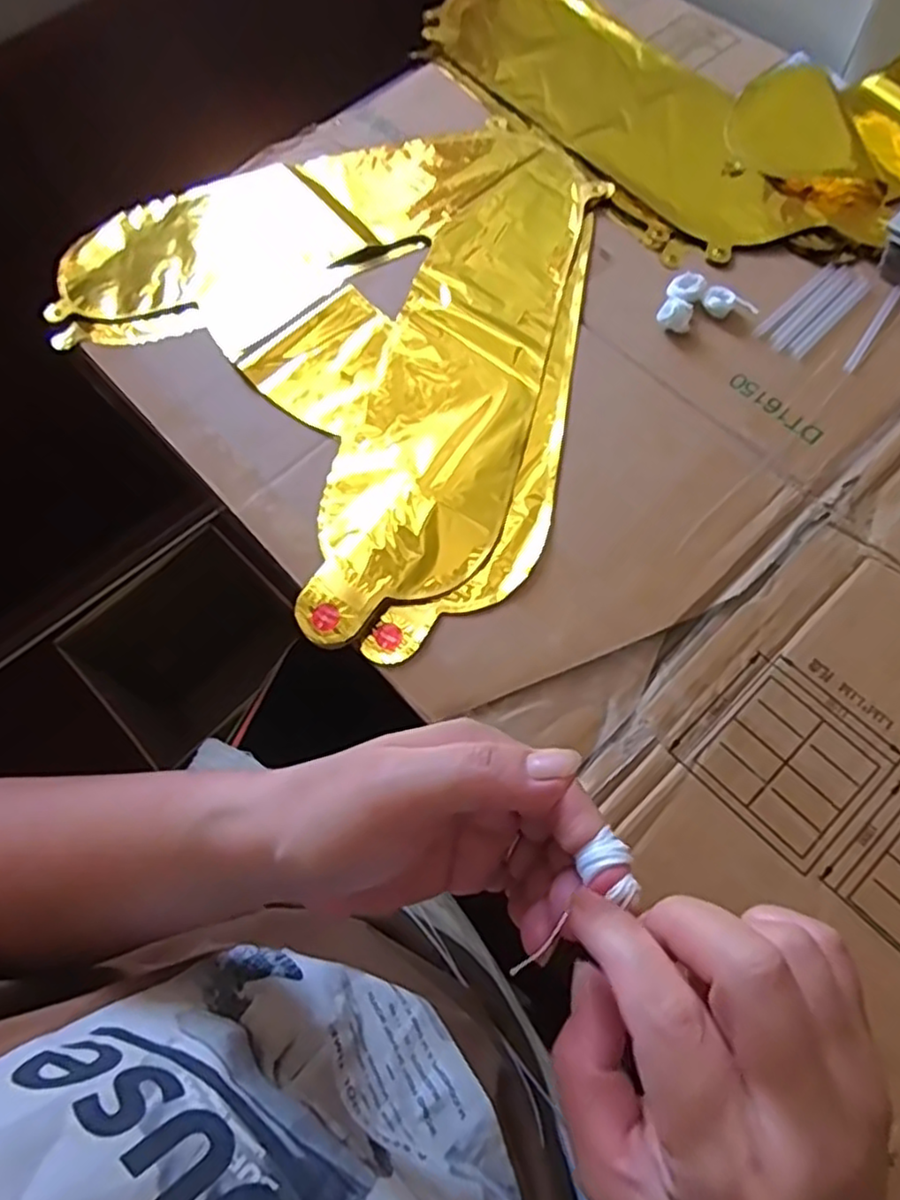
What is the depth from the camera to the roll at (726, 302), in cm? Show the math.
Edges: (710, 286), (755, 315)
True size parallel to the image plane ~ 3.4 cm
Apparent size = sqrt((755 - 710)**2 + (315 - 286)**2) = 54 px
Focal length ~ 700 px
Distance = focal length * true size / apparent size = 700 * 3.4 / 54 = 44.1 cm
